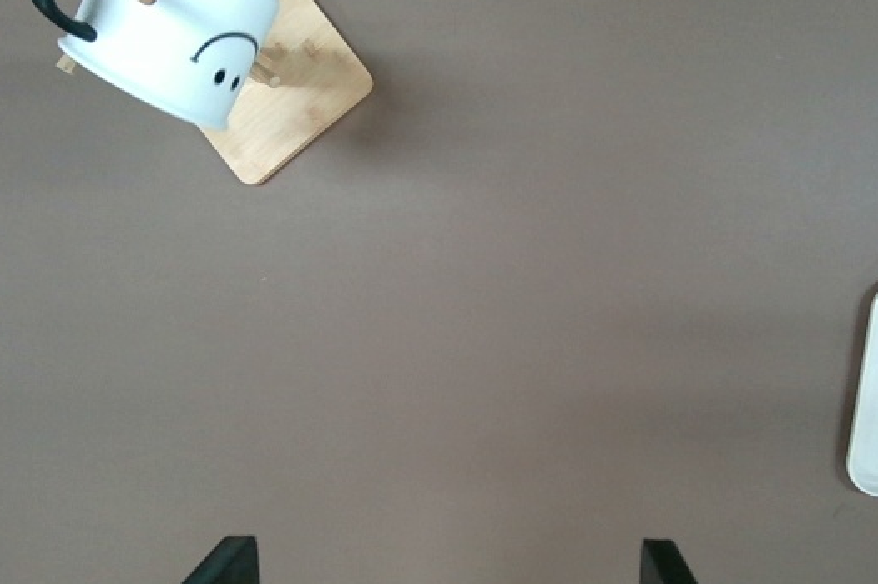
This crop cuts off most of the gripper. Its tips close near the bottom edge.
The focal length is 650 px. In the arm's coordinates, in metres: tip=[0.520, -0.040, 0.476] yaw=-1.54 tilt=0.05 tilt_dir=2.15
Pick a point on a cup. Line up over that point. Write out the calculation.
Cup: pixel (182, 50)
Going straight down, the gripper lands at: (500, 337)
Error right in the picture ≈ -0.160 m
Error up in the picture ≈ 0.193 m
Picture right, in the arm's axes = (cos(yaw), sin(yaw)) = (cos(-1.54), sin(-1.54)) = (0.031, -1.000)
Picture up, in the arm's axes = (-sin(yaw), cos(yaw)) = (1.000, 0.031)
Move = error right * picture right + error up * picture up = -0.160 * (0.031, -1.000) + 0.193 * (1.000, 0.031) = (0.188, 0.166) m
Goal = tip + move = (0.520, -0.040) + (0.188, 0.166) = (0.708, 0.126) m
Length of the move = sqrt(0.188^2 + 0.166^2) = 0.251 m
Lined up already (within 0.02 m)? 0.251 >= 0.02, so no
